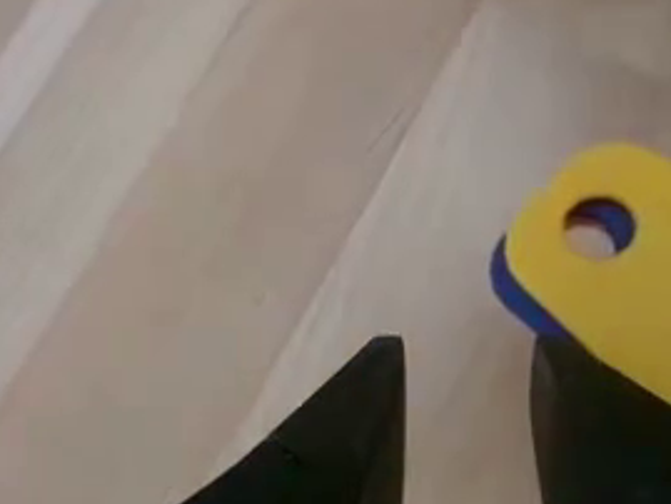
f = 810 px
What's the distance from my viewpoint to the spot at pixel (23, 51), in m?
0.193m
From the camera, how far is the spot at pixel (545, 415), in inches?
3.8in
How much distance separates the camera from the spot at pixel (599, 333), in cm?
11.2cm
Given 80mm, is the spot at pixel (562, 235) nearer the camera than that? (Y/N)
N
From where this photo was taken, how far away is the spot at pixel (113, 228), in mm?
182mm
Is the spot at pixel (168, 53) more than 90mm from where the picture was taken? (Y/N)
Y
